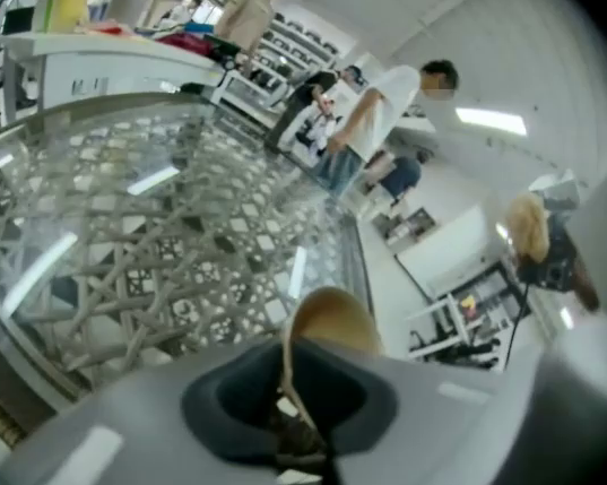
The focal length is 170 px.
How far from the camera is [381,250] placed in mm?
2971

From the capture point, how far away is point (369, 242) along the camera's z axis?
2717 mm

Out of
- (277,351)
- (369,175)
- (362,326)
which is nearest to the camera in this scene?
(277,351)

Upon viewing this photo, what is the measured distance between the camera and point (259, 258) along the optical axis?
0.618 feet

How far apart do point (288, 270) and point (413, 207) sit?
4.364m

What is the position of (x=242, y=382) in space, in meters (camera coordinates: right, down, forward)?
(-0.026, 0.064, 0.060)

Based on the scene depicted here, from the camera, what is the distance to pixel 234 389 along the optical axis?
0.054 m

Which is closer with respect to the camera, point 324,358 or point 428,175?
point 324,358

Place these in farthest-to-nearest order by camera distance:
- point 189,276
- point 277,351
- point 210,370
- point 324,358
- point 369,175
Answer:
point 369,175, point 189,276, point 277,351, point 324,358, point 210,370

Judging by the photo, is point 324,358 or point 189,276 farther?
point 189,276

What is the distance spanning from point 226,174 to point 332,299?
231 millimetres

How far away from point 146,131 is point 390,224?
425.4 centimetres

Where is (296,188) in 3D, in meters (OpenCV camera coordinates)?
(-0.014, -0.123, 0.376)

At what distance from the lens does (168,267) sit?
0.366ft

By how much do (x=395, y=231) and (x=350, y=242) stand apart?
3.695 metres

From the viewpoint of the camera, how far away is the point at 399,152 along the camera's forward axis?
4.478 metres

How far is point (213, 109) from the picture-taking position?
0.357 metres

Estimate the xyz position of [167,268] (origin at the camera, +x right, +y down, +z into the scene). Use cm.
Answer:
(-10.8, 2.0, 11.0)

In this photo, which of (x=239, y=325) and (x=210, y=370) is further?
(x=239, y=325)

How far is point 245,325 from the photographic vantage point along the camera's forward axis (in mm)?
131

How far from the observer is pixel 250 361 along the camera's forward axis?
68 mm

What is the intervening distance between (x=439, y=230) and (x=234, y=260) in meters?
4.058

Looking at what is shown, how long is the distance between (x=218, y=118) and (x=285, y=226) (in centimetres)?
35.7
